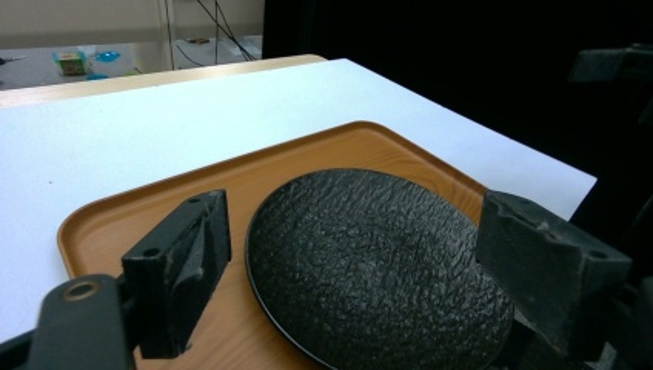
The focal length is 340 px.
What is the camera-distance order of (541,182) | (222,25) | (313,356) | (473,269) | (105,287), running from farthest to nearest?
(222,25)
(541,182)
(473,269)
(313,356)
(105,287)

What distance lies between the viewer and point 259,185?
34.5 centimetres

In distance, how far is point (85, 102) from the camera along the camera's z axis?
41.7 cm

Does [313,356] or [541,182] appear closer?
[313,356]

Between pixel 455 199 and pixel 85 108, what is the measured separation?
1.493 feet

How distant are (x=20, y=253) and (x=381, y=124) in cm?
43.3

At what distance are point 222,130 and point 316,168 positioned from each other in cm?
13.6

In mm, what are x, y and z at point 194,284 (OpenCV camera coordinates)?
(-30, 22, 75)

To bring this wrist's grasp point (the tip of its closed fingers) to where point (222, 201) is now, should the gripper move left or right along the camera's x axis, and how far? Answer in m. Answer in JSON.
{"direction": "left", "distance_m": 0.038}

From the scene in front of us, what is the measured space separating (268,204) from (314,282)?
0.082 metres

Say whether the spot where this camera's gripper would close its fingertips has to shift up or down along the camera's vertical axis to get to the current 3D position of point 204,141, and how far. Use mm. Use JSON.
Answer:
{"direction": "up", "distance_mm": 60}

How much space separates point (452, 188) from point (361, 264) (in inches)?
7.12

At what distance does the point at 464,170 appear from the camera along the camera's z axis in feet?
1.456

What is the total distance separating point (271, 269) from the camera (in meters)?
0.247

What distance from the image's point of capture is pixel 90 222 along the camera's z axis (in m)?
0.272

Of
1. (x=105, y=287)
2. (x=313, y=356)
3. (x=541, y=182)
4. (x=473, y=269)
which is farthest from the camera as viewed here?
(x=541, y=182)

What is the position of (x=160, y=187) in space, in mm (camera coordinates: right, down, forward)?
(-154, 2, 309)

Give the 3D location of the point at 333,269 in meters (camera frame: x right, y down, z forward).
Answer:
(0.005, 0.067, 0.267)

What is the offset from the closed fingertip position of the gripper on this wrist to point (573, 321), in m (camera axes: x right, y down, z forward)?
(0.039, 0.019, -0.048)

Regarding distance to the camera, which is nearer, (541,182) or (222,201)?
(222,201)

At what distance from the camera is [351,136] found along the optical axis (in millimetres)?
458

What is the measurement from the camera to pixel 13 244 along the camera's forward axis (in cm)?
24.8

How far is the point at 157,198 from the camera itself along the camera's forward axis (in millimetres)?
307

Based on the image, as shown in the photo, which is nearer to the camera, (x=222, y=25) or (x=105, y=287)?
(x=105, y=287)

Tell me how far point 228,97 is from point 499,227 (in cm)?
47.2

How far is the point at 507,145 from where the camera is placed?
0.521 meters

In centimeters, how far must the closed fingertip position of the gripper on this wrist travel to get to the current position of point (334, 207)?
20.7
